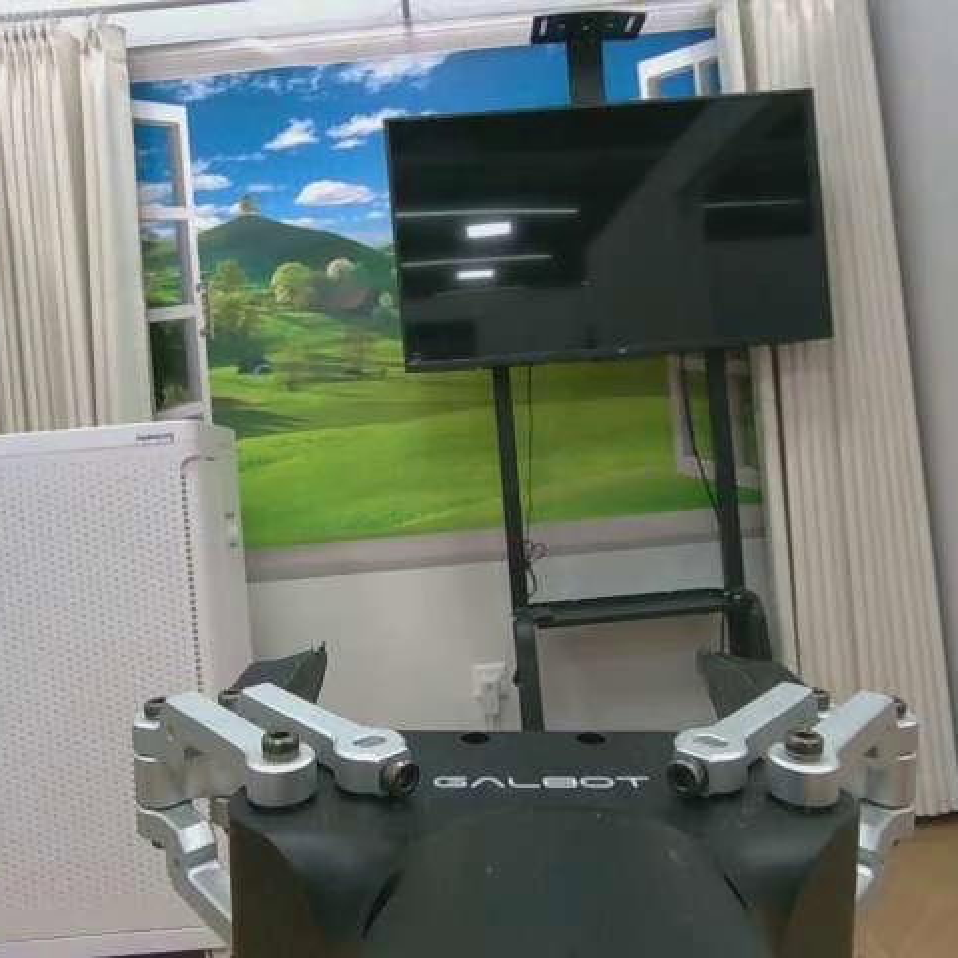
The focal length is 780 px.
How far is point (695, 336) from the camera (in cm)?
171.2
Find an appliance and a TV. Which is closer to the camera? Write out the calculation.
Appliance: at (68, 677), depth ≈ 144.2 cm
TV: at (609, 222), depth ≈ 170.2 cm
Compare the depths: 144.2 < 170.2
Closer to the camera: appliance
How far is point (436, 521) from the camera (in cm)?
195.7
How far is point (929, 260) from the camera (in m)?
1.744
